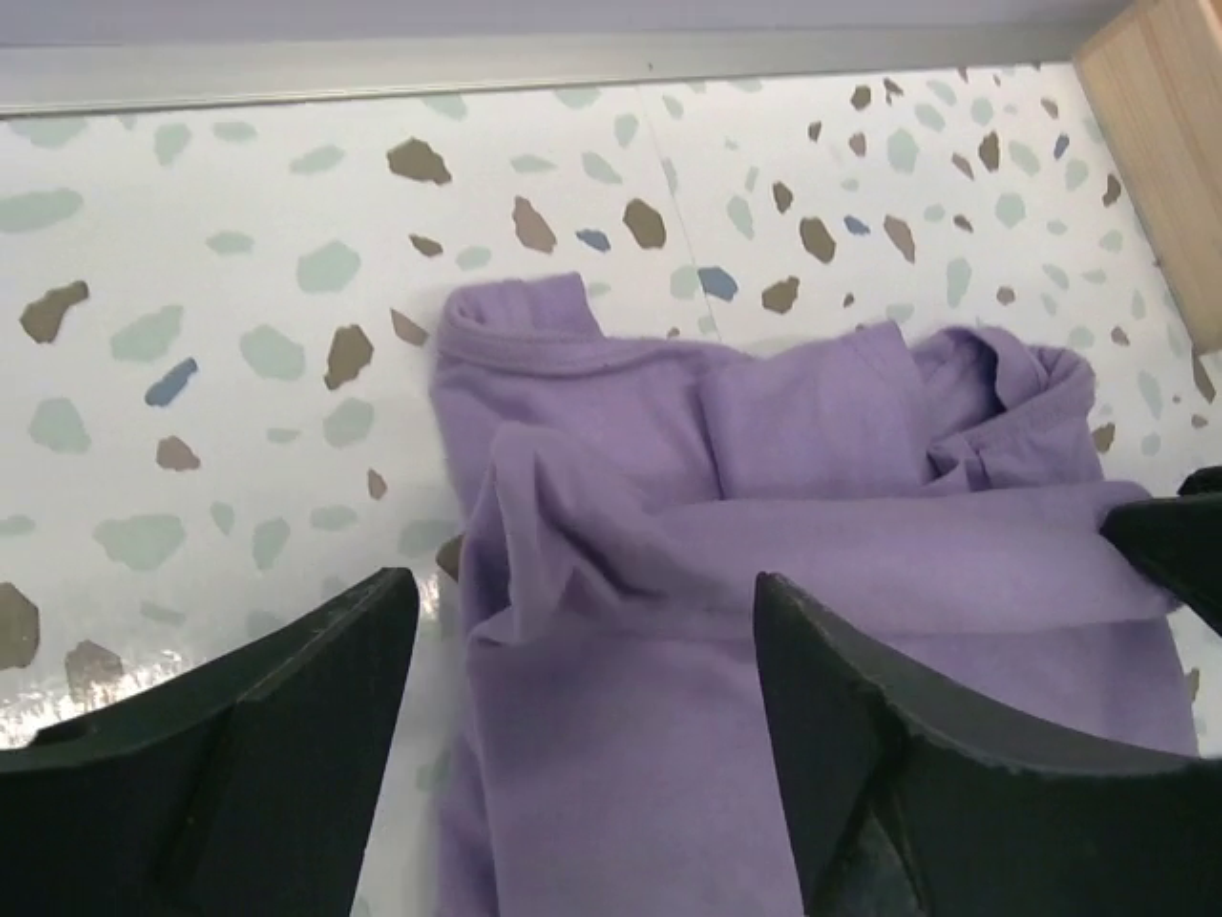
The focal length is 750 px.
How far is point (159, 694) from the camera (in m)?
0.085
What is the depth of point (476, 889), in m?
0.195
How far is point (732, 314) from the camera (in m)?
0.264
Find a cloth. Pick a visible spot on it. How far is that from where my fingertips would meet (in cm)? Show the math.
Where the fingertips would meet: at (582, 588), depth ≈ 14.8 cm
Cloth: at (927, 558), depth ≈ 21.1 cm
Ahead = object depth - fingertip depth = 21.1 - 14.8 = 6.3 cm
Right of the fingertips ≈ 9.5 cm
Down from the fingertips ≈ 0.2 cm
Straight-line distance = √(ahead² + right² + down²) = √(6.3² + 9.5² + 0.2²) = 11.4 cm
